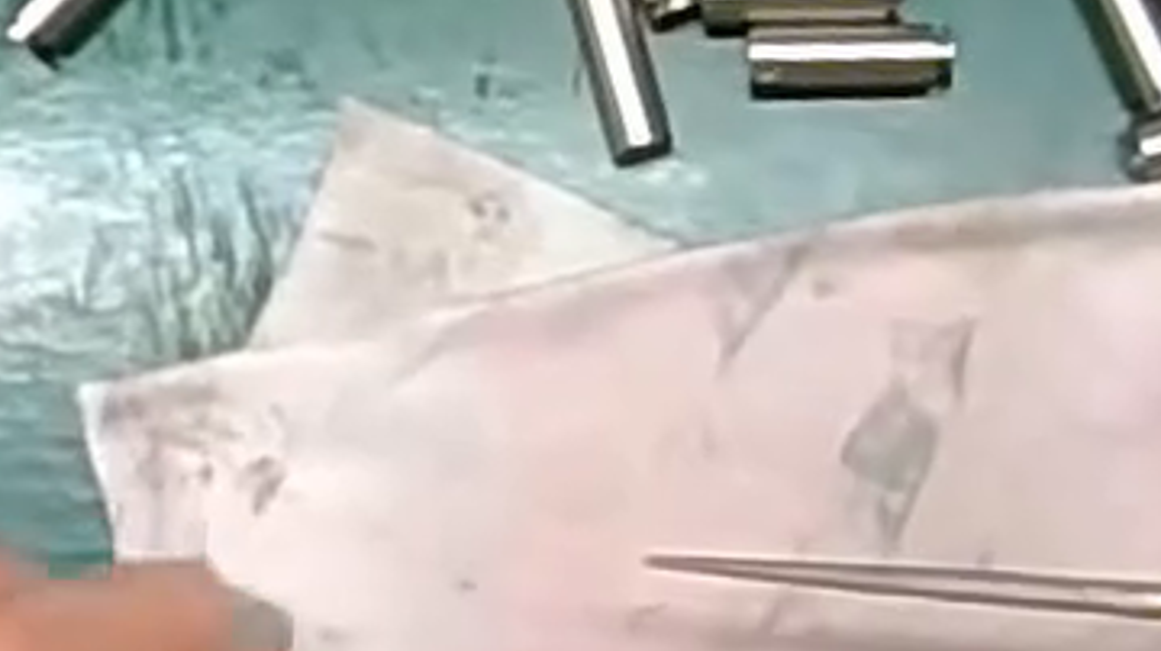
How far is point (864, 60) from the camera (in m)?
0.268
